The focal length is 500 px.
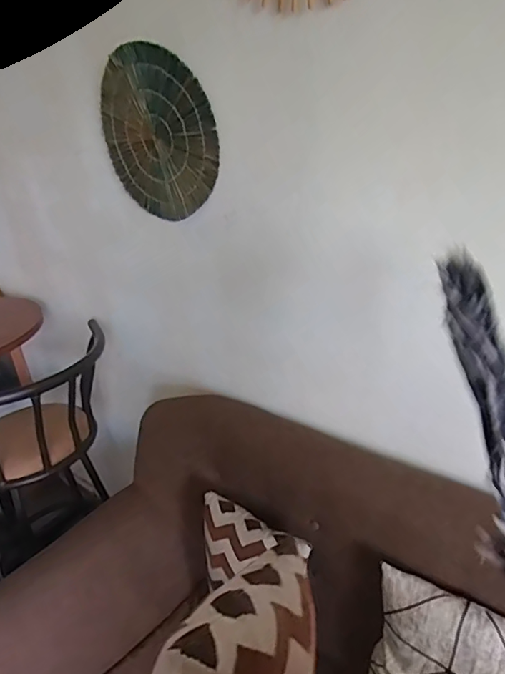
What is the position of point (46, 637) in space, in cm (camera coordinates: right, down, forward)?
(-45.6, 66.8, 110.9)

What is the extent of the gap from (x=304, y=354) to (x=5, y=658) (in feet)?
2.959

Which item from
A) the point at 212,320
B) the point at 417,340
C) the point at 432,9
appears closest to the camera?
the point at 432,9

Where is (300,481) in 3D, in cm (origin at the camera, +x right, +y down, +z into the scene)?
(10.6, 32.4, 111.6)

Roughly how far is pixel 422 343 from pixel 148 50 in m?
0.790

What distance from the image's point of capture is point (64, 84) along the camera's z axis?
118.6cm

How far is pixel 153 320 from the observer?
139.3 cm

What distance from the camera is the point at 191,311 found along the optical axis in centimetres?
126.3

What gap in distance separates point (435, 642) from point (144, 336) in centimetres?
101.2

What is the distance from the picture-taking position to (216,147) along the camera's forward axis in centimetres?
102.4

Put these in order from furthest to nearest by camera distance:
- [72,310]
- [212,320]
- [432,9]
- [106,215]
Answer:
[72,310], [106,215], [212,320], [432,9]

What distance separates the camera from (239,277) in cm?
110.4

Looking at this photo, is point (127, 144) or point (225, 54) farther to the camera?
point (127, 144)

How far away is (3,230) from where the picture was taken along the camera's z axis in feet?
5.711

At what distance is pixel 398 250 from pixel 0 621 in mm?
1127

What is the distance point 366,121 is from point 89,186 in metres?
0.814

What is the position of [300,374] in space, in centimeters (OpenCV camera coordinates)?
(10.5, 8.3, 110.5)

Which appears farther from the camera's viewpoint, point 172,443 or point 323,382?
point 172,443

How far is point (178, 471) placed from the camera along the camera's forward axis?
1.288 meters

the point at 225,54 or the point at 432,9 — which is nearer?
the point at 432,9

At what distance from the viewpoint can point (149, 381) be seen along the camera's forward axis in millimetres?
1492

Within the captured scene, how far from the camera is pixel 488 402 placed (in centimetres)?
46.8

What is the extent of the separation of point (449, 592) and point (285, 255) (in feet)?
2.219
